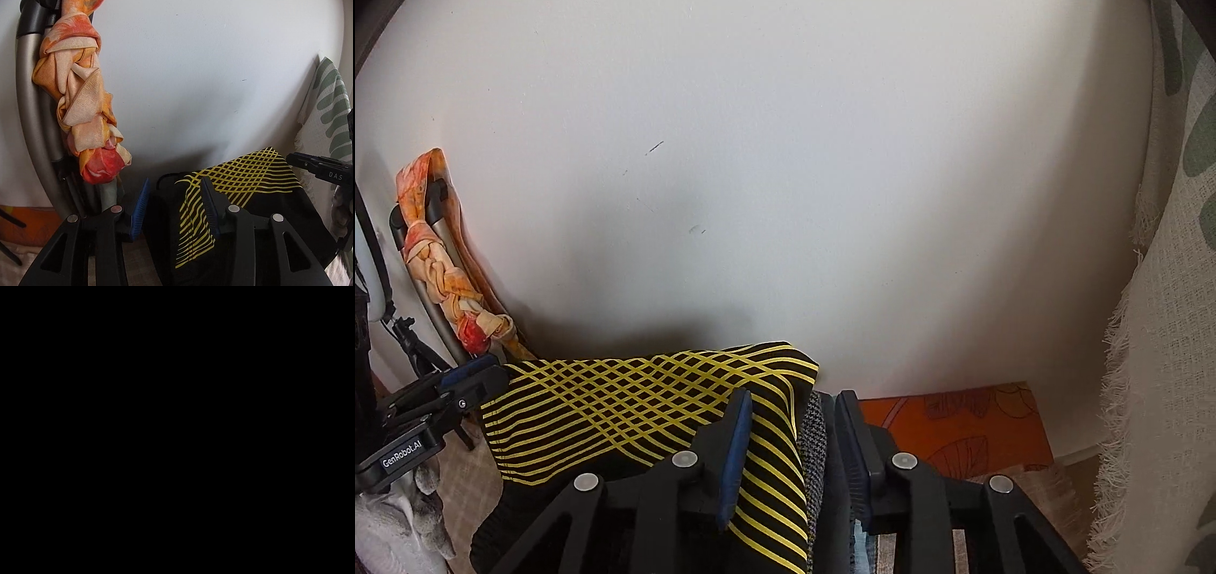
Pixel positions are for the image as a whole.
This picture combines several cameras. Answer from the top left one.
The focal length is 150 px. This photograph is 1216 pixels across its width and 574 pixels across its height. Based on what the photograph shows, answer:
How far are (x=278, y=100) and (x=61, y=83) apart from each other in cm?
35.9

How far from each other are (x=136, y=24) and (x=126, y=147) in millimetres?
145

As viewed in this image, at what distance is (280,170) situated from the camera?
0.197 meters

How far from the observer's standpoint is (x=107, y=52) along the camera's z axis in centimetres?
11.1

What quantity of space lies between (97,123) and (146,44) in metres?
0.091

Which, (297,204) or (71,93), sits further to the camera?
(297,204)

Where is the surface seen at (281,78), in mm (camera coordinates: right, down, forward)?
(212, -128, 231)

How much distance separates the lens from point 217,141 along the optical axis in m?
0.257

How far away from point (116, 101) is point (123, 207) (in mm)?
109

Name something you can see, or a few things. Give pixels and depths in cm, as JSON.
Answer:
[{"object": "orange cloth", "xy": [84, 81], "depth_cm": 6.9}]

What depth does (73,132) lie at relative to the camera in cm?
8.1

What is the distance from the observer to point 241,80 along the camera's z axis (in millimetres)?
197

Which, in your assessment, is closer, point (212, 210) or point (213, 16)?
point (212, 210)

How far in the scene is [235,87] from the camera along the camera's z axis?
7.87 inches

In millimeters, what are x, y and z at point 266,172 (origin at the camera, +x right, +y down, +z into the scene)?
(133, 44, 195)

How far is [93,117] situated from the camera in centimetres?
8.2

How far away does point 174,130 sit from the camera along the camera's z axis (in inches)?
7.99
